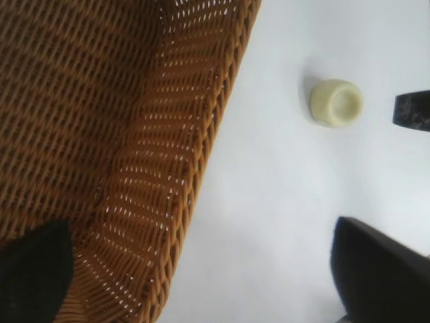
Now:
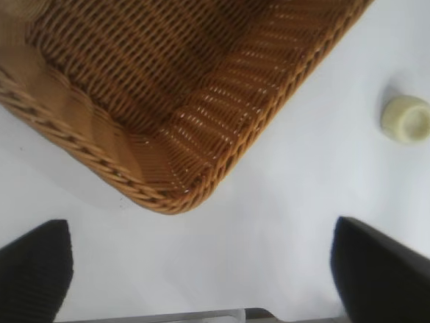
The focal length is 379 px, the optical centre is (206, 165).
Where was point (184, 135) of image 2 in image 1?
[117, 233]
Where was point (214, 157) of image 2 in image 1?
[155, 252]
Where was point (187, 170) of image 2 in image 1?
[132, 278]
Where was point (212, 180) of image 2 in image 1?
[162, 282]
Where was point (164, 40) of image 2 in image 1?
[53, 141]
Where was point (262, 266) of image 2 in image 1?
[257, 306]
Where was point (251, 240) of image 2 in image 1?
[234, 287]
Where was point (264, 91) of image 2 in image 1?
[181, 157]
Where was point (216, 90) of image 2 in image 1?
[132, 170]
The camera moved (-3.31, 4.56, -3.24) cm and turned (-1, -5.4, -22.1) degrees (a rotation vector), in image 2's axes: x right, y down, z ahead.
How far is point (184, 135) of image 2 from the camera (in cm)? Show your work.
Match in image 1: (117, 233)
Lens distortion: small
Without the rotation = (117, 233) rotated by (1, 5.4, 22.1) degrees = (136, 194)
Shift in y = 194 − 135 = 59 px
Pixels from centre = 194 − 165 = 29 px
Depth = (focal length × move down − pixels from centre × move ahead) / shift = (379 × 4.56 − 29 × (-3.24)) / 59 = (1728.24 − (-93.96)) / 59 = 1822.2 / 59 = 30.9 cm
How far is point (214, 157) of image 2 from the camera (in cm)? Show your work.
Match in image 1: (155, 252)
Lens distortion: small
Without the rotation = (155, 252) rotated by (1, 5.4, 22.1) degrees = (163, 226)
Shift in y = 226 − 157 = 69 px
Pixels from centre = 226 − 165 = 61 px
Depth = (focal length × move down − pixels from centre × move ahead) / shift = (379 × 4.56 − 61 × (-3.24)) / 69 = (1728.24 − (-197.64)) / 69 = 1925.88 / 69 = 27.9 cm
